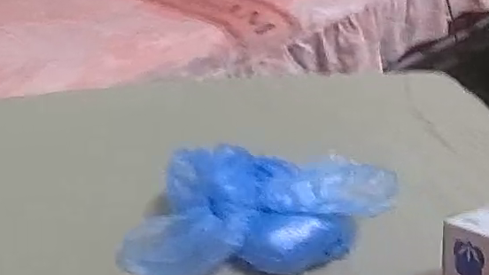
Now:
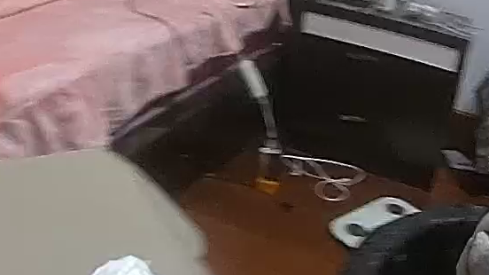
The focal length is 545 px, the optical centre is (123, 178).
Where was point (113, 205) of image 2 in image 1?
[479, 130]
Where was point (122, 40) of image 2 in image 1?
out of view
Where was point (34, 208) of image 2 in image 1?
[406, 122]
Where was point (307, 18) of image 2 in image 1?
out of view
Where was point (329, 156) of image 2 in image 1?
out of view
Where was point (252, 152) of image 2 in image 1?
out of view
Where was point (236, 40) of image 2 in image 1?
out of view
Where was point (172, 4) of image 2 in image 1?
out of view
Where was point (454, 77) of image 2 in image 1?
out of view
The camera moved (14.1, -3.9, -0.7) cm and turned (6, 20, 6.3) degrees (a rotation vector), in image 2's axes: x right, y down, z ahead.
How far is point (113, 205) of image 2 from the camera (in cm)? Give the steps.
In image 1: (479, 130)
Lens distortion: too large to triangulate
Depth ~ 43.4 cm
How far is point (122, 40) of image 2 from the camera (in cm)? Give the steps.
In image 1: out of view, so can't triangulate
Depth ~ 107.7 cm
